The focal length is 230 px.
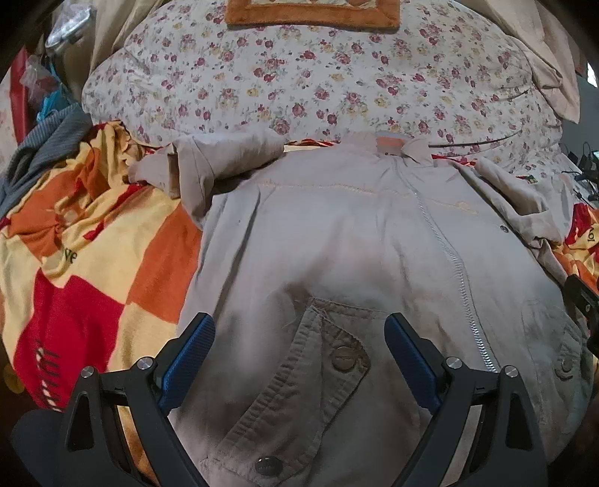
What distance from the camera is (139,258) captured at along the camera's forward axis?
0.605 feet

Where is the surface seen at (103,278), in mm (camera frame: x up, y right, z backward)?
(-26, -194, -164)

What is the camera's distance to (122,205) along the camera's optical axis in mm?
255

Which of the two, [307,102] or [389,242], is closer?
[389,242]

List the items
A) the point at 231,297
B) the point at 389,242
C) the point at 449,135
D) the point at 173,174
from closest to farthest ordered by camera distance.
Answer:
1. the point at 231,297
2. the point at 389,242
3. the point at 173,174
4. the point at 449,135

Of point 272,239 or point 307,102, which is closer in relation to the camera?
point 272,239

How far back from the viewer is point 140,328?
5.28 inches

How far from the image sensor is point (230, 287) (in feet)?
0.501

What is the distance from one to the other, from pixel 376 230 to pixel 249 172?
177mm

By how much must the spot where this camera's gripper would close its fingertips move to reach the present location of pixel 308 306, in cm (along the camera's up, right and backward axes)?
(-0.1, 0.6, -1.5)

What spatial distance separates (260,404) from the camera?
10.3cm

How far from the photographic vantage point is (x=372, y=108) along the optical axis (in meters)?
0.377

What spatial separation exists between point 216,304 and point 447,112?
21.98 inches

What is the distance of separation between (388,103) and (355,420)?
0.499 metres

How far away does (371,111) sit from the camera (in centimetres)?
38.0

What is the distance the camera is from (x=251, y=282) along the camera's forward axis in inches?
6.17

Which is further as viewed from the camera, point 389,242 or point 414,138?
point 414,138

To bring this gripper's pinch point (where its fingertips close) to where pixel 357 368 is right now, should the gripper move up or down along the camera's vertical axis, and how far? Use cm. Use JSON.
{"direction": "down", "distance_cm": 3.5}

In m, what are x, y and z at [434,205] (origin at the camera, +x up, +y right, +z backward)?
(0.056, 0.162, -0.241)

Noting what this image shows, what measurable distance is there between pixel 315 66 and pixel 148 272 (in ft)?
1.562

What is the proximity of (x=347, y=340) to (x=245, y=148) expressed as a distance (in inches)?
8.58

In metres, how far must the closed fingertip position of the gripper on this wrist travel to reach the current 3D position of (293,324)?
0.012

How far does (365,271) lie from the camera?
16.1 centimetres

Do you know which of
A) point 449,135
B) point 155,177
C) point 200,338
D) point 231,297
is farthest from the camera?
point 449,135

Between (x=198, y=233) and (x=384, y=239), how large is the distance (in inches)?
6.64

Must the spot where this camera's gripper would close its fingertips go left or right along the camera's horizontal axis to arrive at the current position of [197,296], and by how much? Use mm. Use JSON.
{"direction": "left", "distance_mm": 65}

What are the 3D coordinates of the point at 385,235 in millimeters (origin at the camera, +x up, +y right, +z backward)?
(14, 72, -185)
